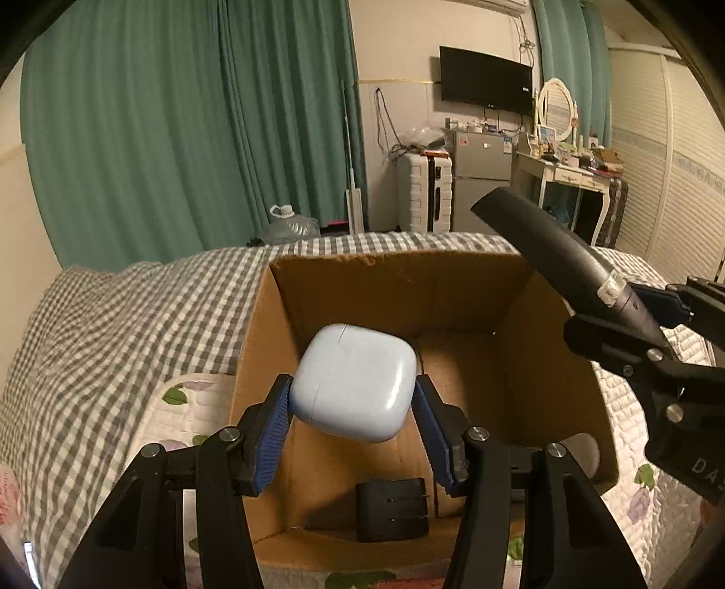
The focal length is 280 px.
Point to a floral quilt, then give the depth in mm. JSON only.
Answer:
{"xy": [195, 394], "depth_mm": 228}

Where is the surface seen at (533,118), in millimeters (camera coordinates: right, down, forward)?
(1323, -1398, 1339)

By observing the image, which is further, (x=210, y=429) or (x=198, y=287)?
(x=198, y=287)

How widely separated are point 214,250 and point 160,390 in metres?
0.31

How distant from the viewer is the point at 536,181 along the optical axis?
145.7 cm

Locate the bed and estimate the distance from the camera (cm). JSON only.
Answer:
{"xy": [113, 317], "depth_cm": 32.6}

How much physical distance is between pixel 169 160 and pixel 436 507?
150.2 cm

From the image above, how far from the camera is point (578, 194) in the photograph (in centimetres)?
158.2

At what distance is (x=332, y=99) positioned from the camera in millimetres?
1531

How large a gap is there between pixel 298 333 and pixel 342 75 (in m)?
2.01

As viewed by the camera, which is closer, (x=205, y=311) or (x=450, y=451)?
(x=450, y=451)

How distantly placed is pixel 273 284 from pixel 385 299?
89 millimetres

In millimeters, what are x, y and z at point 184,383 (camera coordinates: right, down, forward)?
(-166, 72, 234)

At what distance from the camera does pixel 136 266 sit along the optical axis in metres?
0.47

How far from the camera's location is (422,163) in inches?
54.49

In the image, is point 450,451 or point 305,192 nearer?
point 450,451

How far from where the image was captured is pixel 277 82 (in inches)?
55.61

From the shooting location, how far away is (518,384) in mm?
218

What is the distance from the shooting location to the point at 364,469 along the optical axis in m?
0.20

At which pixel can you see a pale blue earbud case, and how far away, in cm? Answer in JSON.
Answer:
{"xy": [353, 383], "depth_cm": 10.2}

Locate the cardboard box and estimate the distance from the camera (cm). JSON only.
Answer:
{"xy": [398, 281], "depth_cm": 21.1}

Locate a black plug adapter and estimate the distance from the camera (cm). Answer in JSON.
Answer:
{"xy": [392, 509], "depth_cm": 13.2}
